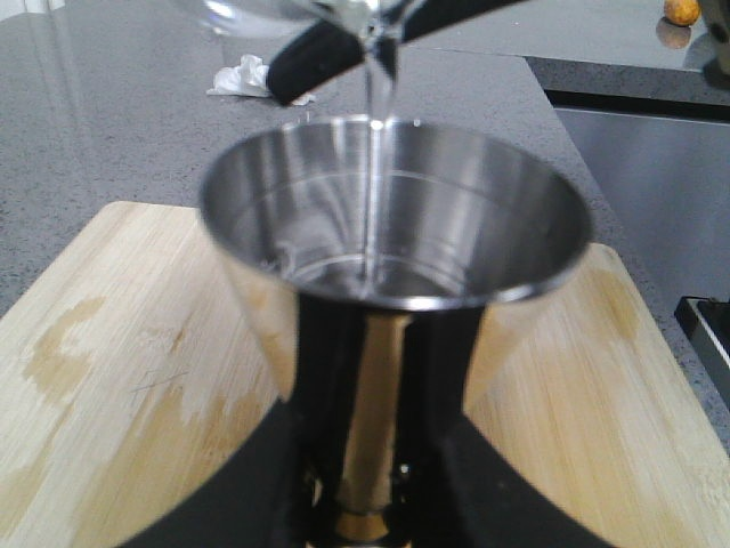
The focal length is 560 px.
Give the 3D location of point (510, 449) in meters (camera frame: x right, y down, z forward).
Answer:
(0.049, 0.067, 0.192)

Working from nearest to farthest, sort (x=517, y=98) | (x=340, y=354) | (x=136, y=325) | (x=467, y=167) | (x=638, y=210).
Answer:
1. (x=340, y=354)
2. (x=467, y=167)
3. (x=136, y=325)
4. (x=517, y=98)
5. (x=638, y=210)

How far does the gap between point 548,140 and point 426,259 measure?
41.6 cm

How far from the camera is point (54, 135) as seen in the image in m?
0.414

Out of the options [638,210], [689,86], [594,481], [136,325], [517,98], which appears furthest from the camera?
[638,210]

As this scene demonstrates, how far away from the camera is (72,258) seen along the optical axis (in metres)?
0.263

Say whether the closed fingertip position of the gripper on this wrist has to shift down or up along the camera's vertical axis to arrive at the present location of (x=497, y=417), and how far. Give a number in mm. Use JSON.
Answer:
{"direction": "down", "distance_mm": 27}

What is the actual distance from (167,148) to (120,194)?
7.1 centimetres

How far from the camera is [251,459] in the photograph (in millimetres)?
76

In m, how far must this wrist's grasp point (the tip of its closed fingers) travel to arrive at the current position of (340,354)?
0.063

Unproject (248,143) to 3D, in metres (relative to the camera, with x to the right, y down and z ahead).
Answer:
(-0.016, -0.015, 0.078)

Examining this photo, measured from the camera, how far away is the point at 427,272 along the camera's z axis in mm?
94

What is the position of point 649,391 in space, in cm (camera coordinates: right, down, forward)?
(10.9, 5.4, 21.8)

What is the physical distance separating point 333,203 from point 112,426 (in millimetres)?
143

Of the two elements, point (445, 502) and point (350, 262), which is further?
point (350, 262)

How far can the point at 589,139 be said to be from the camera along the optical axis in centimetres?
73.5

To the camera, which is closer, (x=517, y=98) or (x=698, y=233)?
(x=517, y=98)

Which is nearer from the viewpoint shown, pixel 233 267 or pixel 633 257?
pixel 233 267

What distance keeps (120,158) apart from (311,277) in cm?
34.8

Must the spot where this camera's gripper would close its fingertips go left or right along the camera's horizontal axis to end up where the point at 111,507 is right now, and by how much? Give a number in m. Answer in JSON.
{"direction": "left", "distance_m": 0.074}

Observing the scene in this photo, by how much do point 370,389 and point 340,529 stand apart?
0.039 metres

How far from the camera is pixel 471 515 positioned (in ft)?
0.220

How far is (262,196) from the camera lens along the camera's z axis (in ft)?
0.269

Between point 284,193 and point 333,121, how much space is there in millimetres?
13

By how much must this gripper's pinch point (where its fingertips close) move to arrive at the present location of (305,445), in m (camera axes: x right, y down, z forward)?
(-0.008, -0.006, -0.037)

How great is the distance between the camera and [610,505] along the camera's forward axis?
0.583 ft

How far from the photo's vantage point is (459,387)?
0.222 feet
